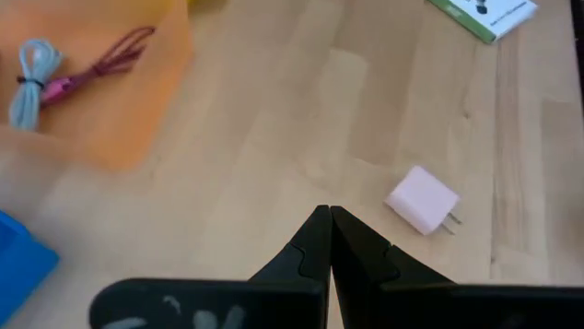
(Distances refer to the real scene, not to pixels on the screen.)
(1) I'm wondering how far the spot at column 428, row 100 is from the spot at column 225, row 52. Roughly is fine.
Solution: ~23 centimetres
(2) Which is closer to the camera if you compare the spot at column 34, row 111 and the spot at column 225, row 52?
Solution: The spot at column 34, row 111
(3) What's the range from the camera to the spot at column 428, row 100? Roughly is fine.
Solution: ~31 centimetres
